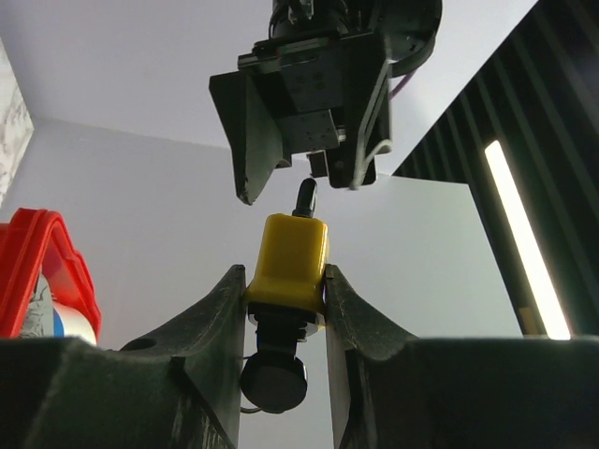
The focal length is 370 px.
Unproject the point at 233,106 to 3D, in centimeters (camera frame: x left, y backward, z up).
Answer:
(3.7, -19.6, 6.4)

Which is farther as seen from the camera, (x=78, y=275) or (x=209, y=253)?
(x=209, y=253)

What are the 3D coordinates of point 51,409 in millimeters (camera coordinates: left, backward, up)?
(26, -37, -19)

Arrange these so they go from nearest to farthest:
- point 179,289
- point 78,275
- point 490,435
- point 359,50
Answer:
point 490,435 < point 359,50 < point 78,275 < point 179,289

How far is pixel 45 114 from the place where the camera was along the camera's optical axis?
0.830 metres

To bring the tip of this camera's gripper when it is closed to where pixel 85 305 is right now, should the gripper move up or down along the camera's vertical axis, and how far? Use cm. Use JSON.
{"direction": "down", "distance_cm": 7.8}

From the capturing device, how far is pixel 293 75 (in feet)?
0.697

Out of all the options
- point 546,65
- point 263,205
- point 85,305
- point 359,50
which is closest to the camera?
point 359,50

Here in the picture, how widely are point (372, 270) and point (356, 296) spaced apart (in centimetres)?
83.0

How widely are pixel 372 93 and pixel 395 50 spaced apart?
13.4 cm

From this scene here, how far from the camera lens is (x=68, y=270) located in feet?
1.178

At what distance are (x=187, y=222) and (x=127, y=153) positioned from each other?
228 millimetres

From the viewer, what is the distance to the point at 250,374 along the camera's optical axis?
0.116 m

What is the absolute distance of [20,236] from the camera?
0.254 metres

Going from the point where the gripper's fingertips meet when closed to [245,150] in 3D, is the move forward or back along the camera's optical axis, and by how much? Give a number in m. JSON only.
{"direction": "forward", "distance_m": 0.037}

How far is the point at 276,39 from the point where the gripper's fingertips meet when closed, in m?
0.137

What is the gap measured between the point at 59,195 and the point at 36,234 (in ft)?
1.987

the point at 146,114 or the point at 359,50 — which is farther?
the point at 146,114

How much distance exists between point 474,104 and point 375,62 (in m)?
3.169

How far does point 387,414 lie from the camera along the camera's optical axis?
0.182ft

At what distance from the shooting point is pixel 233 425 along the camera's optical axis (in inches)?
4.40

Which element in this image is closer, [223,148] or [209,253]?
[209,253]

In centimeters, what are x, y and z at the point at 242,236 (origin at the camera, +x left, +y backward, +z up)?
(13.9, -86.8, -2.3)

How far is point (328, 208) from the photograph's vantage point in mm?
975

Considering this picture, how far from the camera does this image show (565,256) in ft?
7.039

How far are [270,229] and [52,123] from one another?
3.072ft

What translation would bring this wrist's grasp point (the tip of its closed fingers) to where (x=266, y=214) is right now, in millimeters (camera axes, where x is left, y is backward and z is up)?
(83, -772, 49)
